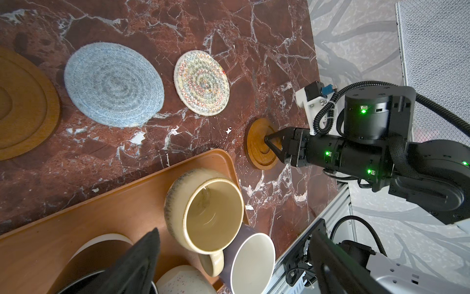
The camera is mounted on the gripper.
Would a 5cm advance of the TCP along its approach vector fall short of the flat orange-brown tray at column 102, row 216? yep
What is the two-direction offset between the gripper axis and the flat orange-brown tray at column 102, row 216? left: 16.5cm, down: 7.9cm
